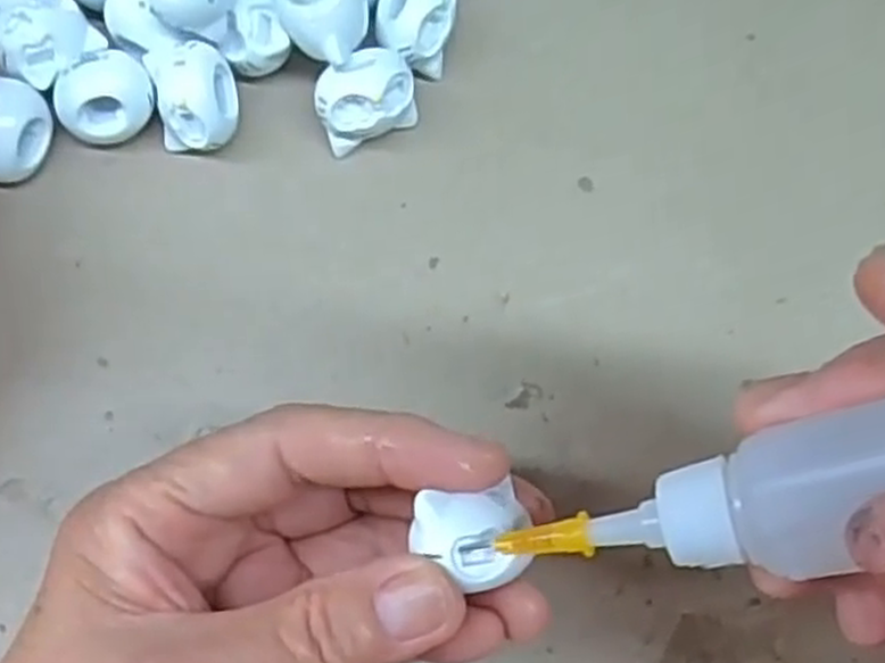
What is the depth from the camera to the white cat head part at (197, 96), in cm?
23.6
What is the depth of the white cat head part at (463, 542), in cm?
17.6
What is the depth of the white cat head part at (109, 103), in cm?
23.9
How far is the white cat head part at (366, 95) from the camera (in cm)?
23.6
